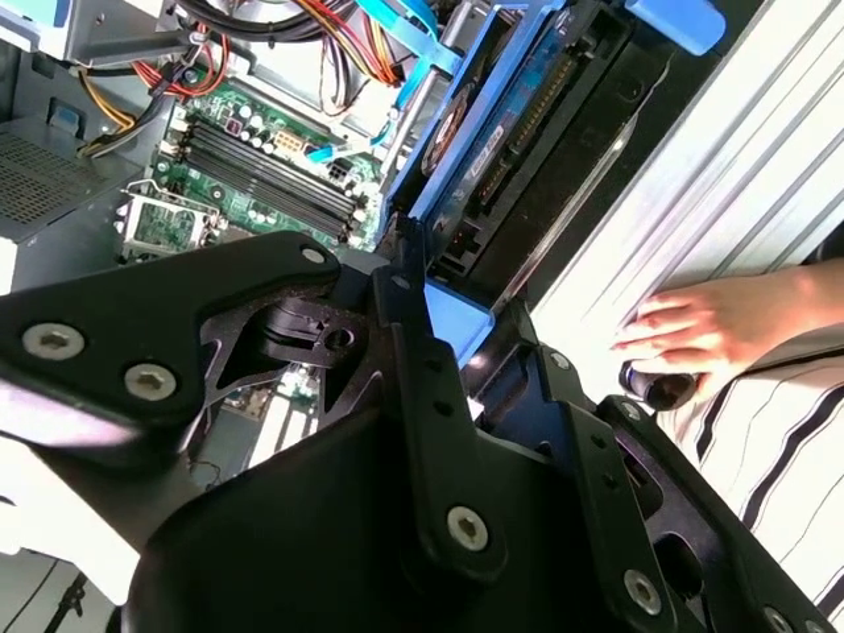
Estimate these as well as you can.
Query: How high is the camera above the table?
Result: 41.6 cm.
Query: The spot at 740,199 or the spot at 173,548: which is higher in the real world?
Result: The spot at 173,548.
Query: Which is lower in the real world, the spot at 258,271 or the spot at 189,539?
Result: The spot at 258,271.
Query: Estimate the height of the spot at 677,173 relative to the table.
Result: 0.0 cm.
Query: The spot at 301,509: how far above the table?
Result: 37.3 cm.
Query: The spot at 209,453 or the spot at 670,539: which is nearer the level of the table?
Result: The spot at 209,453.
